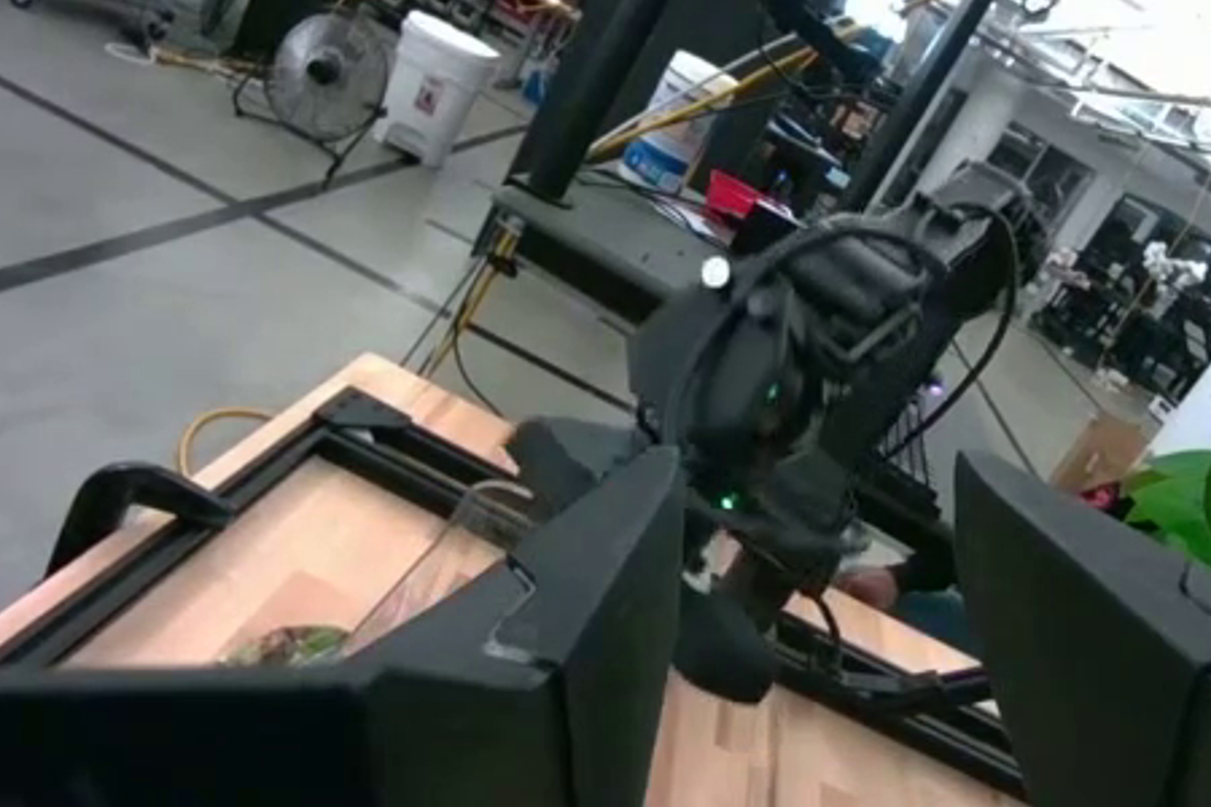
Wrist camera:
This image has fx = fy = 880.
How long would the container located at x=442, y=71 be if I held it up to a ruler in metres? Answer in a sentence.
The overall length of the container located at x=442, y=71 works out to 0.55m.
